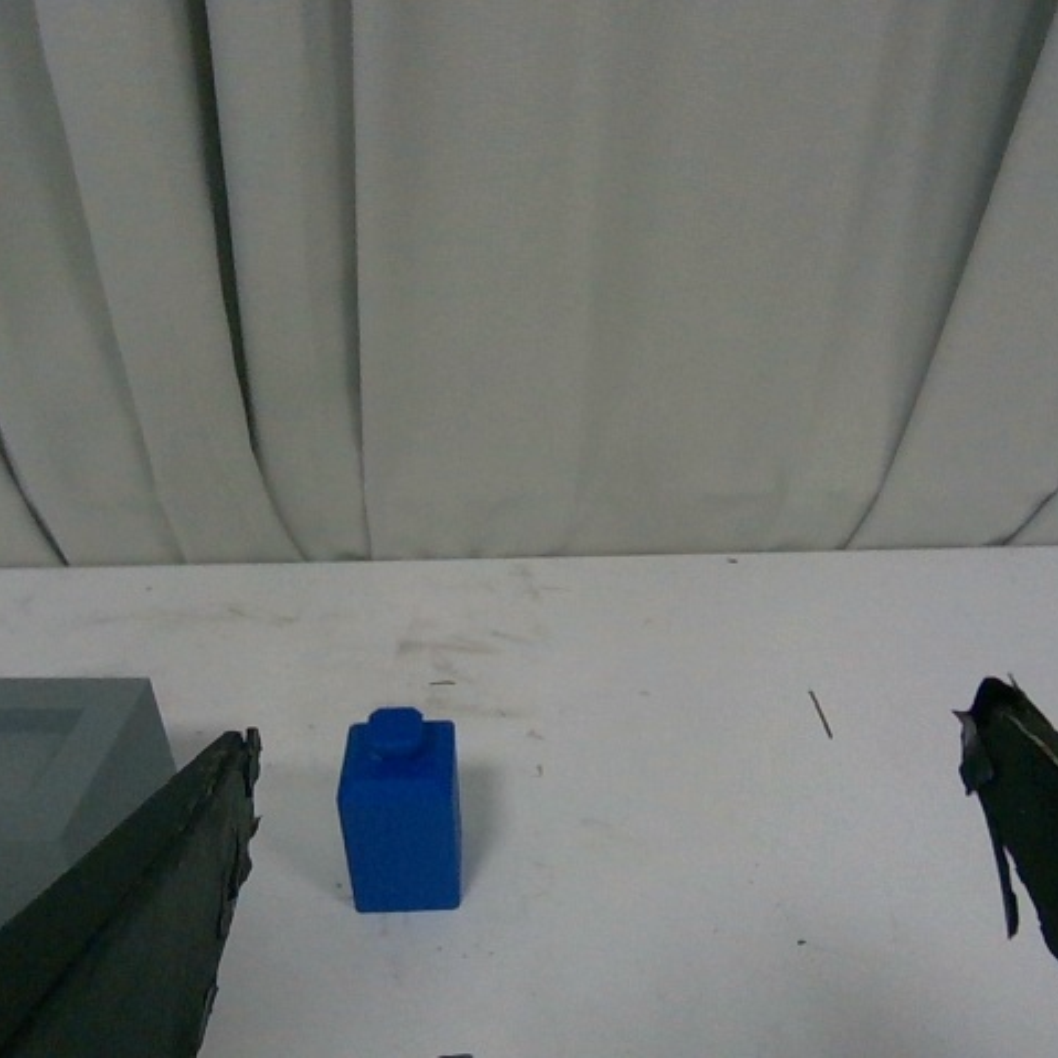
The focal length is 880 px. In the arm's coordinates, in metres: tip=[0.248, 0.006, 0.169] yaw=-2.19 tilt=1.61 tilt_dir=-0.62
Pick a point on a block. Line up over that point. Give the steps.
Block: at (12, 776)
Spot straight below the gripper: below the image
Gap right in the image: about -0.211 m
Gap up in the image: about 0.190 m
Image right, in the arm's axes = (cos(yaw), sin(yaw)) = (cos(-2.19), sin(-2.19)) = (-0.580, -0.814)
Image up, in the arm's axes = (-sin(yaw), cos(yaw)) = (0.814, -0.580)
Move = gap right * image right + gap up * image up = -0.211 * (-0.580, -0.814) + 0.190 * (0.814, -0.580) = (0.277, 0.062) m
New position = tip + move = (0.248, 0.006) + (0.277, 0.062) = (0.525, 0.068) m
Distance to move = sqrt(0.277^2 + 0.062^2) = 0.284 m
Lined up before the move (within 0.02 m)? 0.284 >= 0.02, so no
